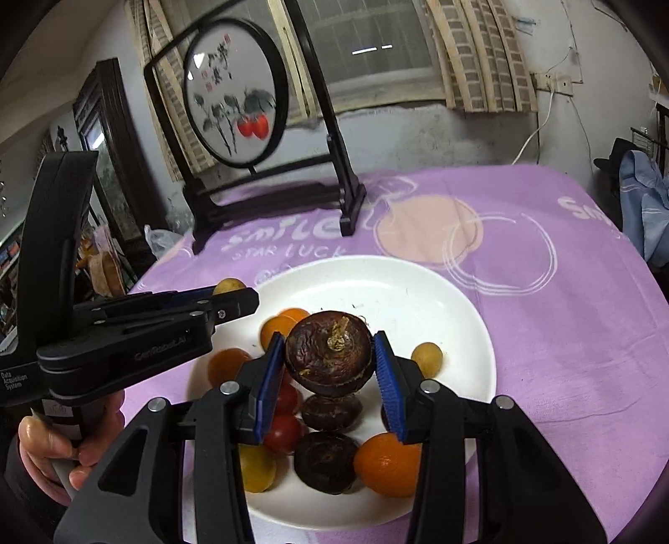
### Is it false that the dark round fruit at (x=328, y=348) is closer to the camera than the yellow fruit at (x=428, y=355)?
No.

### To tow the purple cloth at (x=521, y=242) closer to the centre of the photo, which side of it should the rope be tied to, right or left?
Left.

